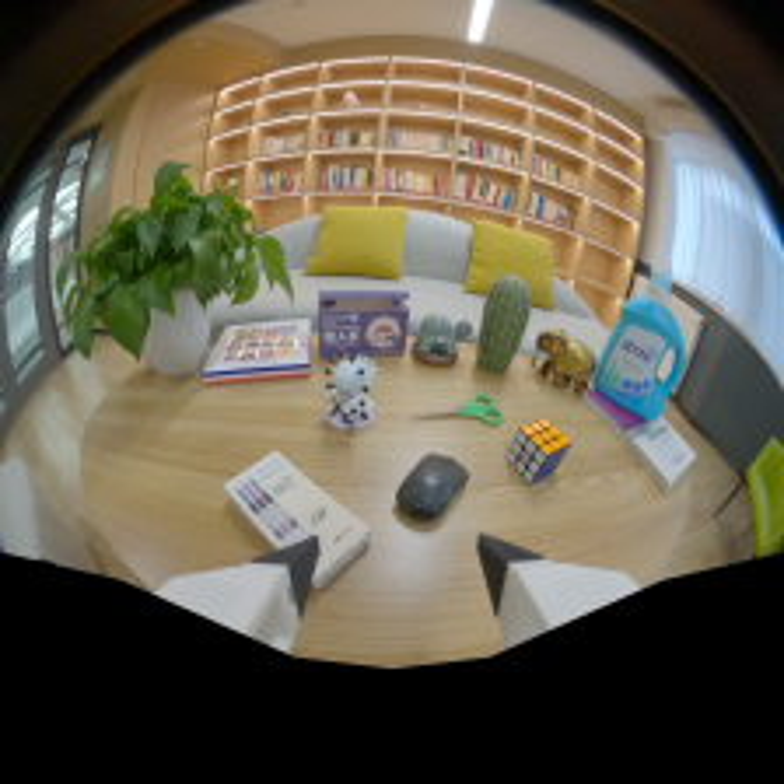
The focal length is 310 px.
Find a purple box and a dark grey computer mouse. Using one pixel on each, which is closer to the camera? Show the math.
Purple box: pixel (362, 327), depth ≈ 52.6 cm
Dark grey computer mouse: pixel (432, 488), depth ≈ 29.3 cm
Depths: 29.3 < 52.6
Closer to the camera: dark grey computer mouse
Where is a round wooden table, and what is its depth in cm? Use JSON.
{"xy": [194, 439], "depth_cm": 34.9}
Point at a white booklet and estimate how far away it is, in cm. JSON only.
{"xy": [295, 509], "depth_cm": 26.4}
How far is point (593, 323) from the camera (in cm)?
116.4
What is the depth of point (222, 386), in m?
0.450
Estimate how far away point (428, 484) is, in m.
0.295
